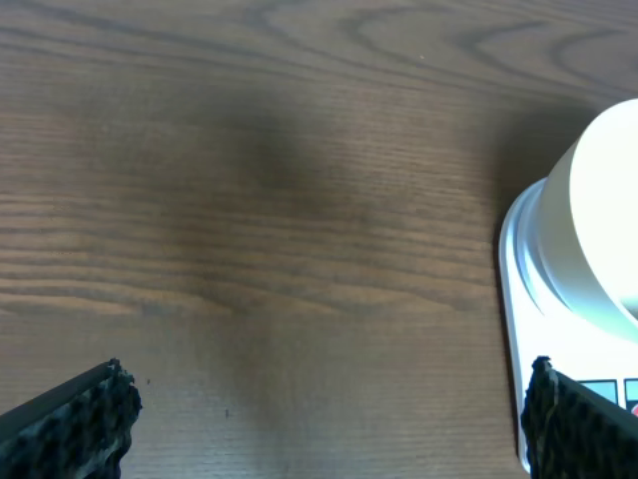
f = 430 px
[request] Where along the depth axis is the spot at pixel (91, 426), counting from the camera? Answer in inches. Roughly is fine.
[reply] 3 in or so.
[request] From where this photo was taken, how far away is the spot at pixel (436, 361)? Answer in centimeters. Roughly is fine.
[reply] About 30 cm from the camera.
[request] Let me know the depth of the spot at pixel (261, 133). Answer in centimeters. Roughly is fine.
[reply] Its depth is about 34 cm.
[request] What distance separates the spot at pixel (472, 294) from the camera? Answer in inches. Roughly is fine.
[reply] That's 13 in.
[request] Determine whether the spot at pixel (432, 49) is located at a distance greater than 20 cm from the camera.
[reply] yes
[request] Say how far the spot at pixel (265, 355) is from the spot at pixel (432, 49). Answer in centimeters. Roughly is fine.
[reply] They're about 30 cm apart.
